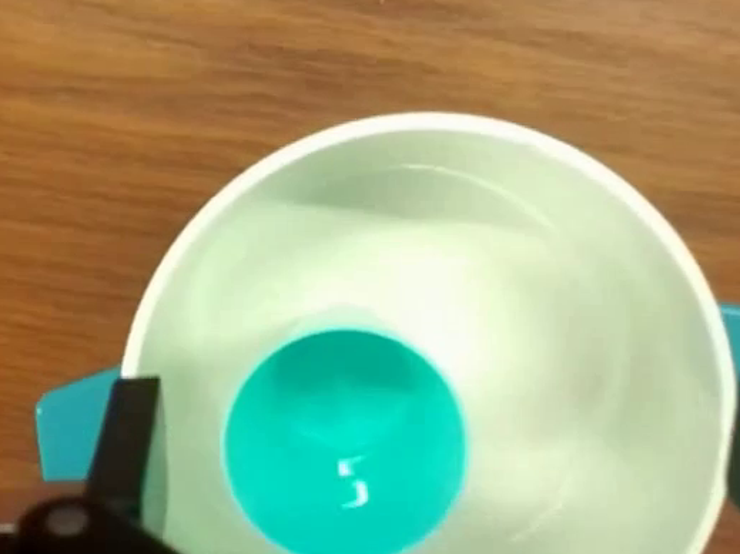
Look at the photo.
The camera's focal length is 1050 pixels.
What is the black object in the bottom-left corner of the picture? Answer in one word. Gripper
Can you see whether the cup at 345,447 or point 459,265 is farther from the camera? point 459,265
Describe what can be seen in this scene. A large round white container with teal handles sits on a brown wood-grain surface. A smaller round teal object is inside it, and black parts of a gripper show at the edges of the view.
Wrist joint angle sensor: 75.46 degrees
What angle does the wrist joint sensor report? 75.46 degrees
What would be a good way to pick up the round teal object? Gently pinch it by its rim.
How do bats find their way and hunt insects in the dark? Many bats use echolocation, making calls and listening for the echoes.
